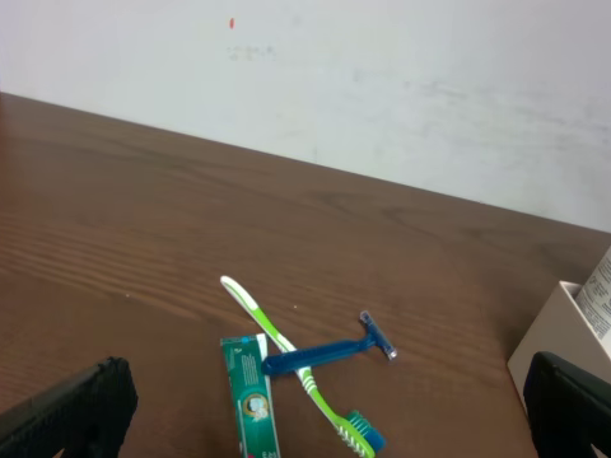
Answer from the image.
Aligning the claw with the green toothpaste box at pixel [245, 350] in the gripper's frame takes 5 cm left and 13 cm down.
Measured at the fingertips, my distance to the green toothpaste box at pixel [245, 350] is 21 cm.
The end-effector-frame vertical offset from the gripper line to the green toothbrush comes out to 15 cm down.
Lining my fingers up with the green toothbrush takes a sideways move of 2 cm right.
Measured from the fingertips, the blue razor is 20 cm away.
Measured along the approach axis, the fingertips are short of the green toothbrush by 11 cm.
